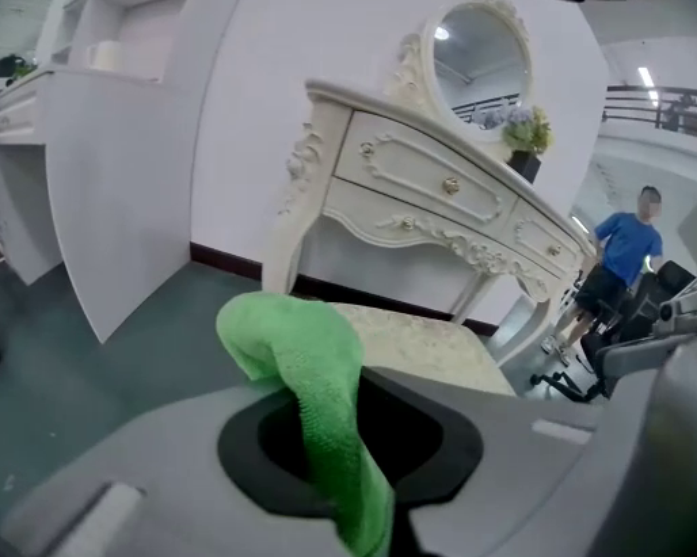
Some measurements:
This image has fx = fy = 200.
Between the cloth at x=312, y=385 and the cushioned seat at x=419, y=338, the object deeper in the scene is the cushioned seat.
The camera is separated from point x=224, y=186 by 75 centimeters.
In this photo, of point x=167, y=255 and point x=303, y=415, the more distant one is point x=167, y=255.
